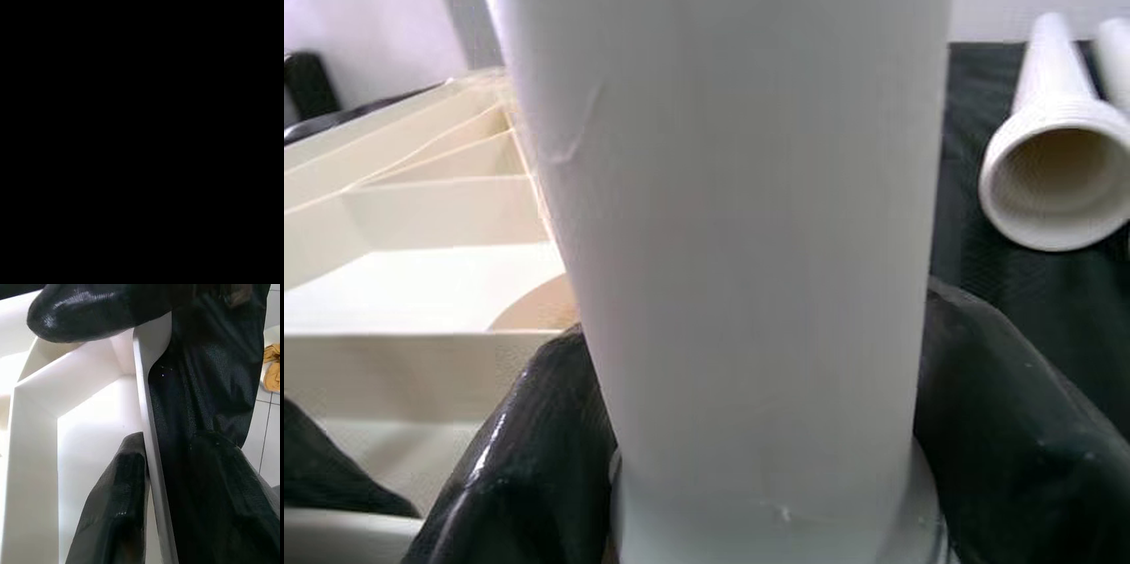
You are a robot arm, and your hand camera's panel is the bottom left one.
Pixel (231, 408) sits 0.116 metres from the camera.
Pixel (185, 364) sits 0.121 metres from the camera.
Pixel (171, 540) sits 0.078 metres from the camera.
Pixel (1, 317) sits 0.163 metres from the camera.
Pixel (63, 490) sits 0.140 metres from the camera.
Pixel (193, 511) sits 0.089 metres from the camera.
